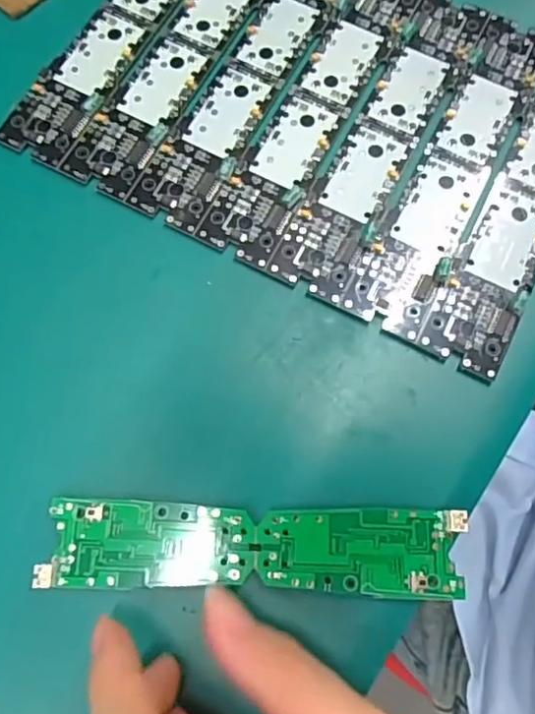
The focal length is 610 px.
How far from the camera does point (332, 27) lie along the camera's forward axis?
24.5cm

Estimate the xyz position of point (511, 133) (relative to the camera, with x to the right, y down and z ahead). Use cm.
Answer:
(9.4, -8.6, 23.1)

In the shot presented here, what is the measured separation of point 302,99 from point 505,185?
0.275ft

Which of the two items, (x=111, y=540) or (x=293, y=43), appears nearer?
(x=111, y=540)

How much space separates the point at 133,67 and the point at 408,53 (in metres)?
0.110

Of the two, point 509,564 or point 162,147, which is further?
point 509,564

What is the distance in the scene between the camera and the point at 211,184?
22.4cm

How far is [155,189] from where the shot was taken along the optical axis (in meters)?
0.223

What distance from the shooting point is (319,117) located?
23.3 centimetres

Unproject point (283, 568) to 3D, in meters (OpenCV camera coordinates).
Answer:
(0.005, 0.064, 0.188)

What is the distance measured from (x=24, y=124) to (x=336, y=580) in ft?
0.651

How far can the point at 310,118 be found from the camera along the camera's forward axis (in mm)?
232

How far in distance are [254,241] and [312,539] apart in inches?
4.08

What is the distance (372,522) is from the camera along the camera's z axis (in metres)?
0.193

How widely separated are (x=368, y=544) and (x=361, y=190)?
0.407 ft

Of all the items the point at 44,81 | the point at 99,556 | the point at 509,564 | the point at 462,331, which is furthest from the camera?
the point at 509,564

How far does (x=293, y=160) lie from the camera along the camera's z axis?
0.228 meters

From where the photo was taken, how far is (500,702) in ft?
1.135

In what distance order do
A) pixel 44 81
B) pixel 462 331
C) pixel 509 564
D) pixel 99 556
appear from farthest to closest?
pixel 509 564 > pixel 44 81 > pixel 462 331 > pixel 99 556

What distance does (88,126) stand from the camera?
9.06 inches

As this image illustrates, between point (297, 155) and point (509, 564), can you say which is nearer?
point (297, 155)

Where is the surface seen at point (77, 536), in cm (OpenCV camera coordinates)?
(-5.8, 5.4, 18.9)
